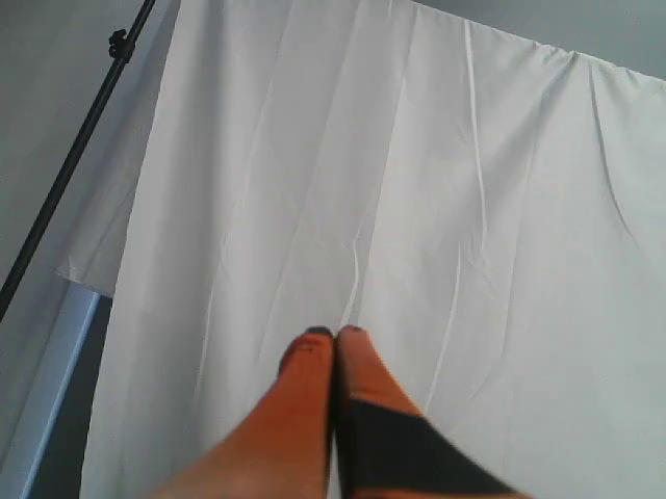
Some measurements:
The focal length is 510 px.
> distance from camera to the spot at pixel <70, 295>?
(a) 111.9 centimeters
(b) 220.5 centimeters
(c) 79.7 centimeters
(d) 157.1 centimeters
c
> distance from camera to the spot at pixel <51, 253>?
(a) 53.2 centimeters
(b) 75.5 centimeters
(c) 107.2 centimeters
b
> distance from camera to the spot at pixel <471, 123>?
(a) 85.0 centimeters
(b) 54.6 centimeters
a
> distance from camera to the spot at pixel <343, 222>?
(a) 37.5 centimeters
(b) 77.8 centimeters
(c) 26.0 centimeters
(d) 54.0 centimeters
b
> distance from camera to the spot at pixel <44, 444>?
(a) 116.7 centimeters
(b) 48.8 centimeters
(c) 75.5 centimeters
c
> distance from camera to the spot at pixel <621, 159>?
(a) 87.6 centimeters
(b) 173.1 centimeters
a
